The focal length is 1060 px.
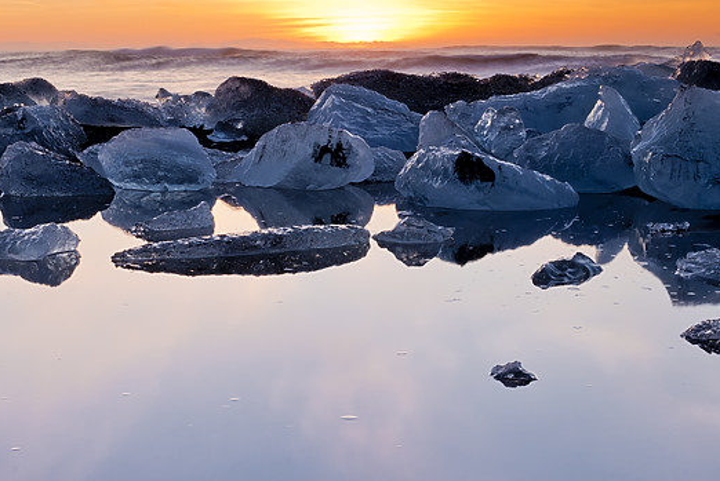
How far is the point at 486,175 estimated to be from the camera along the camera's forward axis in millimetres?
6027

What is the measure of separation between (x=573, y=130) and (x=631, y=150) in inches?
17.1

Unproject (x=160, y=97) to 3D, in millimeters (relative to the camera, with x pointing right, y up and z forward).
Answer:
(-2405, 1725, 12829)

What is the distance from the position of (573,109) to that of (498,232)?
3.08 meters

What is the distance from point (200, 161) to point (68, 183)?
879 millimetres

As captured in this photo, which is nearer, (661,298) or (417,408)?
(417,408)

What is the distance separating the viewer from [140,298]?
3.73 meters

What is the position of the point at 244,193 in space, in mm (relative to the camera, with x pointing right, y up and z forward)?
(-761, 307, 6999)

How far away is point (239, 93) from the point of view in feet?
34.2

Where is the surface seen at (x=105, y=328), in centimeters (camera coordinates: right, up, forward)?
(-79, -27, 327)

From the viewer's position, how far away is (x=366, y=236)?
4.99 metres

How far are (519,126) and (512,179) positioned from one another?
1.25m

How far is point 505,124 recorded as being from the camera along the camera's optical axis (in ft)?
23.8

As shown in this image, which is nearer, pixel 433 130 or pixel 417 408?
pixel 417 408

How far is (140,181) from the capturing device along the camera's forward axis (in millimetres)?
7217

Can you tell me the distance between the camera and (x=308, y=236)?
4.73m

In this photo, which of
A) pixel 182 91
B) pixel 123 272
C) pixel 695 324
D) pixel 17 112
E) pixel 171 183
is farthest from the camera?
pixel 182 91

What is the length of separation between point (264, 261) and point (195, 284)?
20.0 inches

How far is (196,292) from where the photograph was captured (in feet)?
12.5

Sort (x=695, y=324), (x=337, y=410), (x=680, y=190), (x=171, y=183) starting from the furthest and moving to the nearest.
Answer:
(x=171, y=183)
(x=680, y=190)
(x=695, y=324)
(x=337, y=410)

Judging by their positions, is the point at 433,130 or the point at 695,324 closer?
the point at 695,324

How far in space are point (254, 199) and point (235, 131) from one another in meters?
3.79

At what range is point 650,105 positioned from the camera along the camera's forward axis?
8290 millimetres
